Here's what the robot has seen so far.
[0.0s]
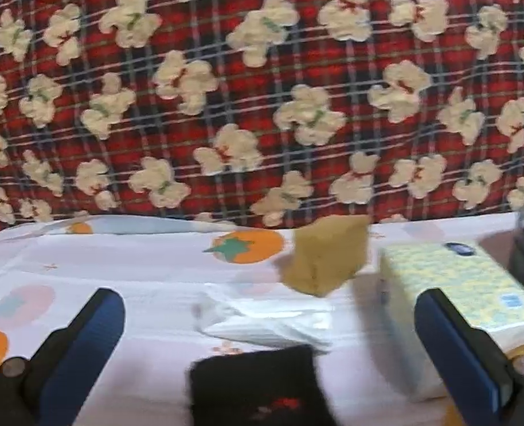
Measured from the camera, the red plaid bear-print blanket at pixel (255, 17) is 33.7 cm away.
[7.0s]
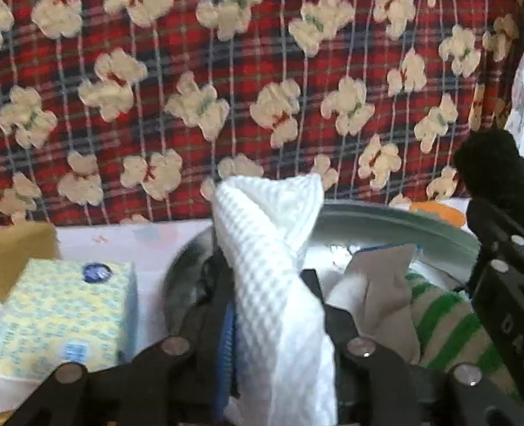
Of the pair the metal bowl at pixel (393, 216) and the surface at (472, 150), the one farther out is the metal bowl at pixel (393, 216).
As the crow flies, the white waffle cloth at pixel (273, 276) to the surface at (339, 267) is 25.6 cm.
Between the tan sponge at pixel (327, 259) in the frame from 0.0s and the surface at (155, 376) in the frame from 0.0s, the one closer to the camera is the surface at (155, 376) in the frame from 0.0s.
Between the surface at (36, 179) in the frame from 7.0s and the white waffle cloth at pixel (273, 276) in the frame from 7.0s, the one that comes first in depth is the white waffle cloth at pixel (273, 276) in the frame from 7.0s.
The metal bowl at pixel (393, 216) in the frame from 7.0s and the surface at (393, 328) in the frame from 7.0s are 14.8 cm apart.
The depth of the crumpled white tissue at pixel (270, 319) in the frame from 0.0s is 24.0 cm.
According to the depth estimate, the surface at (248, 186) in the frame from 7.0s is 13.6 cm from the camera.
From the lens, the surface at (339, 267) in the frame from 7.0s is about 34.0 cm away.
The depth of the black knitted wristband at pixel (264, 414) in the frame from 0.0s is 17.5 cm.
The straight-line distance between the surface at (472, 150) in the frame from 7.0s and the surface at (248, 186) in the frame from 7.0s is 11.6 cm.
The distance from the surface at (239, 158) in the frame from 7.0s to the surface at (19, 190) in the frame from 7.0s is 28.0 cm.
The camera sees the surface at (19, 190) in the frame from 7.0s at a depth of 35.5 cm.
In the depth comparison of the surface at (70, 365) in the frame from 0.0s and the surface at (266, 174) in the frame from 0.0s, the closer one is the surface at (70, 365) in the frame from 0.0s.
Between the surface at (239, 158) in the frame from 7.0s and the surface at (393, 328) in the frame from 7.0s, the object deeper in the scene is the surface at (239, 158) in the frame from 7.0s.
